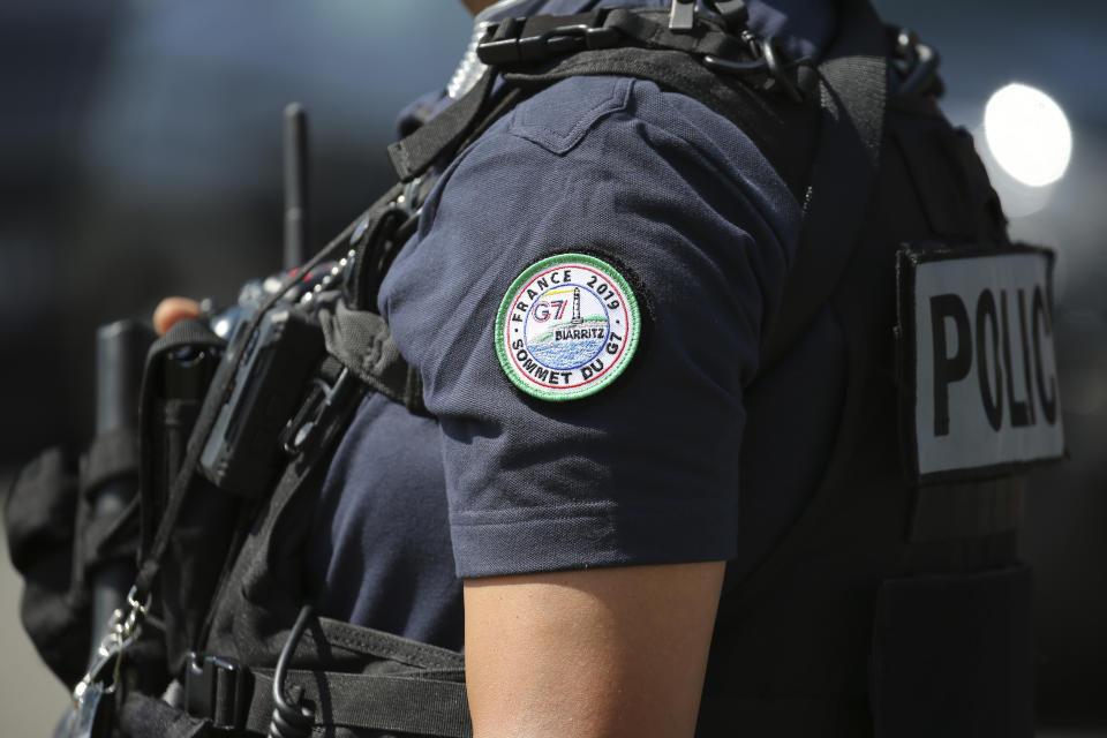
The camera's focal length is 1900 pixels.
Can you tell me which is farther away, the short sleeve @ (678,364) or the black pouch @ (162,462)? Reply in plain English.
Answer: Farther: the black pouch
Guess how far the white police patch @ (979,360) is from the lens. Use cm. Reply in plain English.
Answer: I'd say 104.1 cm.
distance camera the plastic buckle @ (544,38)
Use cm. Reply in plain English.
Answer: Estimated at 98.1 cm.
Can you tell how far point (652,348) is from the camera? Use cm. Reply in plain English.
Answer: Approximately 88.1 cm.
